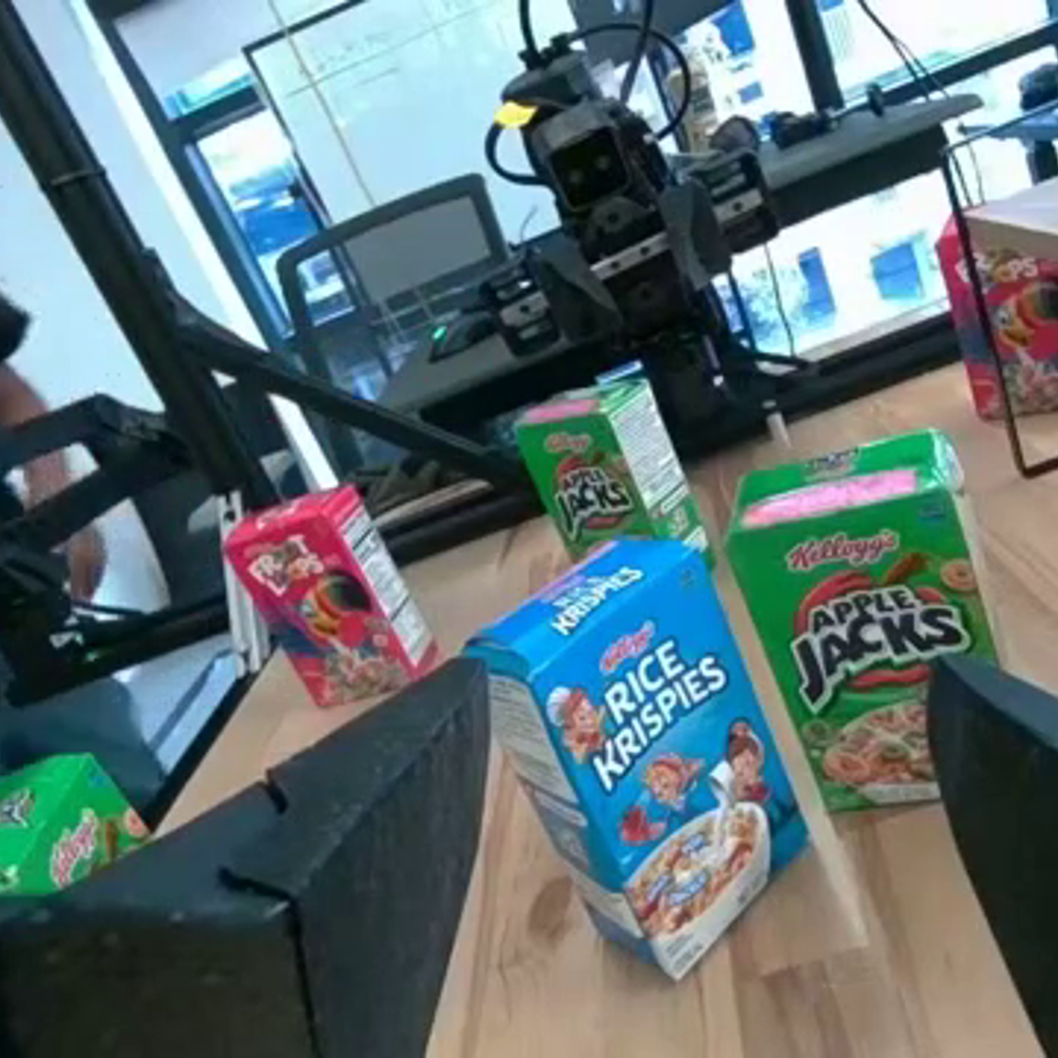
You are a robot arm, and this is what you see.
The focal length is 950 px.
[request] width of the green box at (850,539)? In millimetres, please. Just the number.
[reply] 70
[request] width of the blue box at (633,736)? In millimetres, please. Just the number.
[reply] 79
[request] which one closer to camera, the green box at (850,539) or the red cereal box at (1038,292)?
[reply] green box
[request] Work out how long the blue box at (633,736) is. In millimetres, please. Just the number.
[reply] 128
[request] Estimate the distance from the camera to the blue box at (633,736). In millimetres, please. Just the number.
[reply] 287
